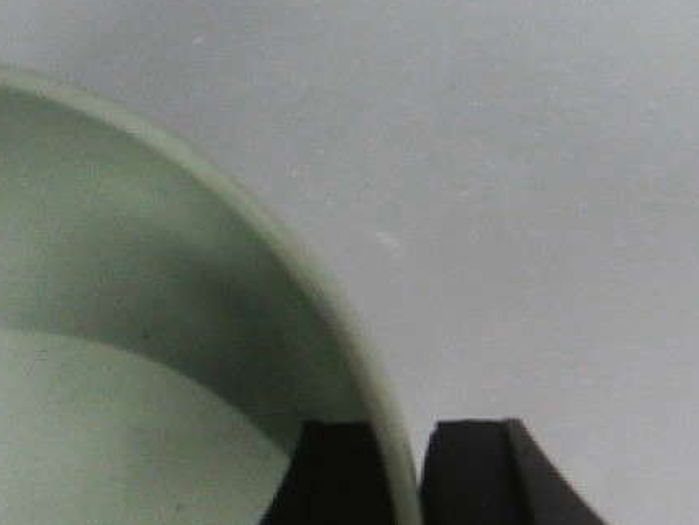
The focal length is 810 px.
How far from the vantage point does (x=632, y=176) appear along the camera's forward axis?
0.214 meters

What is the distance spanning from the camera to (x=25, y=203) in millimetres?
147

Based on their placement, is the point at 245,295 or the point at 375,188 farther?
the point at 375,188

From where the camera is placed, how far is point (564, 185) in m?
0.216

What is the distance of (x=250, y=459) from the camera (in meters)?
0.154

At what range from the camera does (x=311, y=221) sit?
0.741ft

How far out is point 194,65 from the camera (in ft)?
0.761

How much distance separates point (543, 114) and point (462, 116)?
22 millimetres

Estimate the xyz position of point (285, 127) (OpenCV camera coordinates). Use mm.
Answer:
(-18, -38, 228)

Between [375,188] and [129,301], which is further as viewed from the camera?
[375,188]

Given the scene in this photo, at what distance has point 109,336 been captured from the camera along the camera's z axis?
0.159 metres

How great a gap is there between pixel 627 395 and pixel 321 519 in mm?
143

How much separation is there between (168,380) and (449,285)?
0.293 ft

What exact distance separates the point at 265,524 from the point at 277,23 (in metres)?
0.167

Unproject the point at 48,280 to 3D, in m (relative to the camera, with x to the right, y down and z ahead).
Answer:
(-0.056, 0.003, 0.156)

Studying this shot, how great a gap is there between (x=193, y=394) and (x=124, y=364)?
0.048 feet

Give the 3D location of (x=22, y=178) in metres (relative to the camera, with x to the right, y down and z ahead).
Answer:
(-0.056, -0.014, 0.144)

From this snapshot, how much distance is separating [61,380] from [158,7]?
0.121 meters

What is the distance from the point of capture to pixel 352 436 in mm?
108

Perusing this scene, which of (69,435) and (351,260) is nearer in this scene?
(69,435)

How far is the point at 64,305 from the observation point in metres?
0.157
